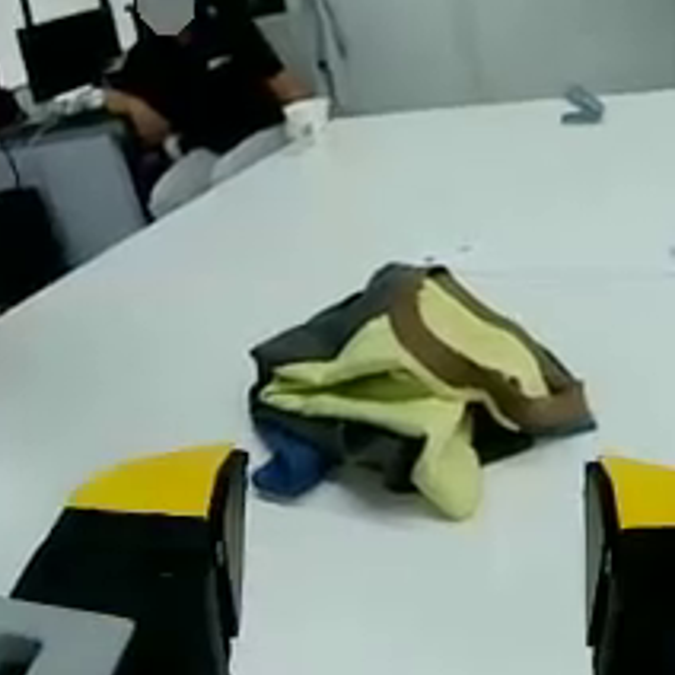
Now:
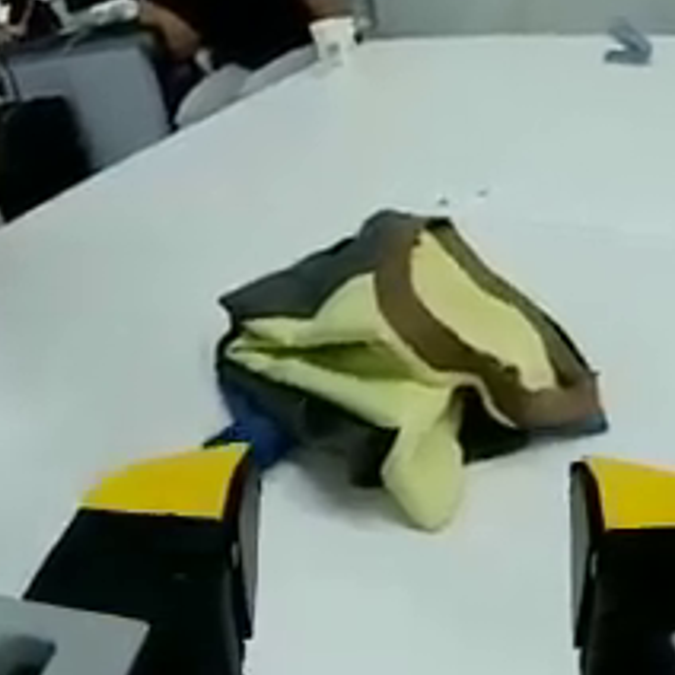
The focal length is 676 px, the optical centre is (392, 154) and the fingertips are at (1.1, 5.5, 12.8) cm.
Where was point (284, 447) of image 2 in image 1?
[325, 467]
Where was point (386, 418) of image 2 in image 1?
[415, 428]
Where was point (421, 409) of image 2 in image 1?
[443, 420]
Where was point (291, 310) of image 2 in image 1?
[315, 355]
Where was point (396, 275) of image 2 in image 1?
[407, 314]
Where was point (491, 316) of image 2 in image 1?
[491, 340]
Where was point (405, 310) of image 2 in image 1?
[420, 341]
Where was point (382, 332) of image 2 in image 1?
[404, 361]
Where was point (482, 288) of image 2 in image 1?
[480, 318]
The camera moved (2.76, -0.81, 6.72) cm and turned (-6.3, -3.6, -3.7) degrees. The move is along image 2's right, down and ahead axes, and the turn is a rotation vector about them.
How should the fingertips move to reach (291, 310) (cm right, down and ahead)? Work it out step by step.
Same point in image 1: (315, 355)
Lens distortion: small
Without the rotation = (315, 355) rotated by (6.3, 3.6, 3.7) degrees = (349, 272)
Parallax in x = 349 − 291 = 58 px
Pixels from centre = 349 − 392 = -43 px
Depth = (focal length × move right − pixels from centre × move ahead) / parallax = (676 × 2.76 − (-43) × 6.72) / 58 = (1865.76 − (-288.96)) / 58 = 2154.72 / 58 = 37.2 cm
Right of the camera ≈ -5.7 cm
Down from the camera ≈ 8.8 cm
Offset = (right, down, depth) − fingertips = (-5.7, 8.8, 37.2) − (1.1, 5.5, 12.8) = (-6.8, 3.3, 24.4) cm
Between the fingers? no
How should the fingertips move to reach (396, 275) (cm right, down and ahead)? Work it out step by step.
Same point in image 1: (407, 314)
Lens distortion: small
Without the rotation = (407, 314) rotated by (6.3, 3.6, 3.7) degrees = (441, 240)
Parallax in x = 441 − 396 = 45 px
Pixels from centre = 441 − 392 = 49 px
Depth = (focal length × move right − pixels from centre × move ahead) / parallax = (676 × 2.76 − 49 × 6.72) / 45 = (1865.76 − 329.28) / 45 = 1536.48 / 45 = 34.1 cm
Right of the camera = (x − centre x) × depth / focal length = (396 − 392) × 34.1 / 676 = 0.2 cm
Down from the camera = (y − centre y) × depth / focal length = (275 − 154) × 34.1 / 676 = 6.1 cm
Offset = (right, down, depth) − fingertips = (0.2, 6.1, 34.1) − (1.1, 5.5, 12.8) = (-0.9, 0.6, 21.3) cm
Between the fingers? no
